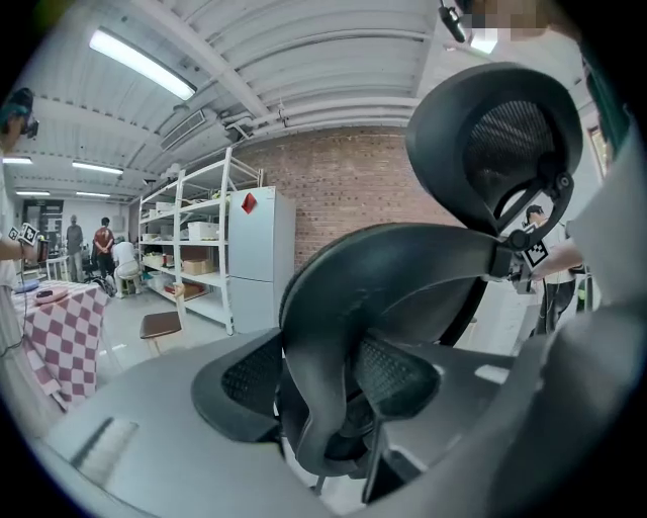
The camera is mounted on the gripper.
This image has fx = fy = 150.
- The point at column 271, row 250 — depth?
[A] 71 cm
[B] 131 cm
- B
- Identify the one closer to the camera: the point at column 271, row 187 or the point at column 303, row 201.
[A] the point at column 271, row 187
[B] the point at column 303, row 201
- A
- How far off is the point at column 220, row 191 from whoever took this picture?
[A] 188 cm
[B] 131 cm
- B
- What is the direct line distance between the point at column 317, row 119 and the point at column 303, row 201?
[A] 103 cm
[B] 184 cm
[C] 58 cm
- A
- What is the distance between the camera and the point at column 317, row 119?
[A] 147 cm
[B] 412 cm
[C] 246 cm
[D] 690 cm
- A
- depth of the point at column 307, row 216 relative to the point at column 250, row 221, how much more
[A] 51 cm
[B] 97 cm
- A
